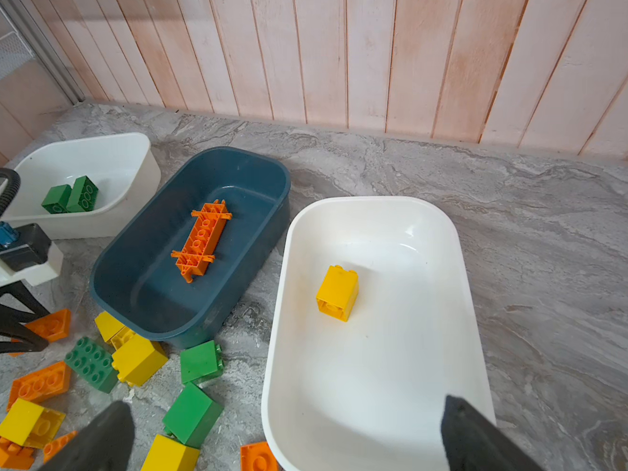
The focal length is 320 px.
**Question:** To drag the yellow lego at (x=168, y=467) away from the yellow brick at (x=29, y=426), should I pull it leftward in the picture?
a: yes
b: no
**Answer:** b

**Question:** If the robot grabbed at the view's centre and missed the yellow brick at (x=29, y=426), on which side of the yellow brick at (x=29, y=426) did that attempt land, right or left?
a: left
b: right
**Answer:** b

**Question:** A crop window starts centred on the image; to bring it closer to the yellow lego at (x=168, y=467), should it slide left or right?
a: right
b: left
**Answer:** b

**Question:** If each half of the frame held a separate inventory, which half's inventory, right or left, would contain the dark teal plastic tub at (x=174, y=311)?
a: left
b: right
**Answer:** a

